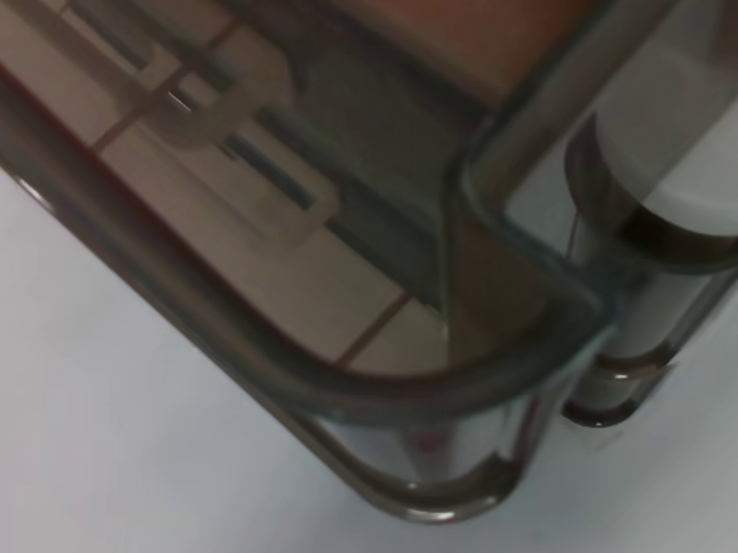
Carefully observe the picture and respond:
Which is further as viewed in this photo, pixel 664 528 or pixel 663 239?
pixel 664 528

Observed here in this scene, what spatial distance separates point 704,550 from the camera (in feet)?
1.036

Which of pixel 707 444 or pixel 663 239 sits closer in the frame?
pixel 663 239

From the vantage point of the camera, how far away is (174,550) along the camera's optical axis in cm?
33.0

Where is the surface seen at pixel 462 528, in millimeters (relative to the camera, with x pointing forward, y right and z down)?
(324, 34, 92)

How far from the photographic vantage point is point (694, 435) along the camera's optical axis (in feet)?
1.071

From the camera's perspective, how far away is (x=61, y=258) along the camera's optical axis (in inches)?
14.11

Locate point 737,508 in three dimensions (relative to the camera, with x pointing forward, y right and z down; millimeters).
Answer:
(319, 131, 82)

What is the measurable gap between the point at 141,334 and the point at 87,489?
0.062 meters

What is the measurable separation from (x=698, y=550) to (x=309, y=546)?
0.454 feet

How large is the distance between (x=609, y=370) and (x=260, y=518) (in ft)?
0.519

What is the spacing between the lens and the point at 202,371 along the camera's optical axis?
343 millimetres

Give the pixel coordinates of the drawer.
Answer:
(393, 381)

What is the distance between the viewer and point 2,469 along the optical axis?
1.114 feet

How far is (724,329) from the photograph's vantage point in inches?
13.18

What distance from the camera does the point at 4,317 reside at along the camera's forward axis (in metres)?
0.354
